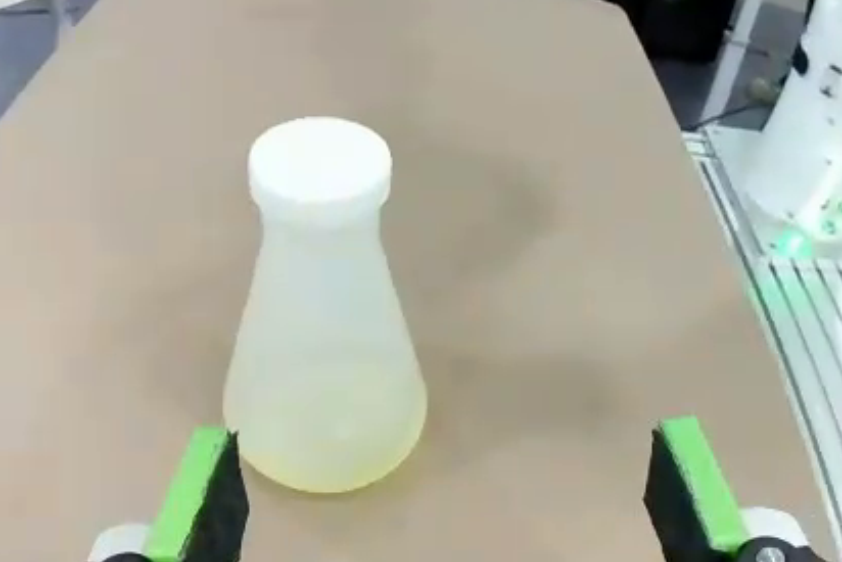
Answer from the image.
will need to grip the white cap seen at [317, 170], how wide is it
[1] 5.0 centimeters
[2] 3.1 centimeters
1

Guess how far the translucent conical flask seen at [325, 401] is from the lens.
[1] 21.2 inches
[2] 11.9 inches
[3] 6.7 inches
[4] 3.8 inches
2

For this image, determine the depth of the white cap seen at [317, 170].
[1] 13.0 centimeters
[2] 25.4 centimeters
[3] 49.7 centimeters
2

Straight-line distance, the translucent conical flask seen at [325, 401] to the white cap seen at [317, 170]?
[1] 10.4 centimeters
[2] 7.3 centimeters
1

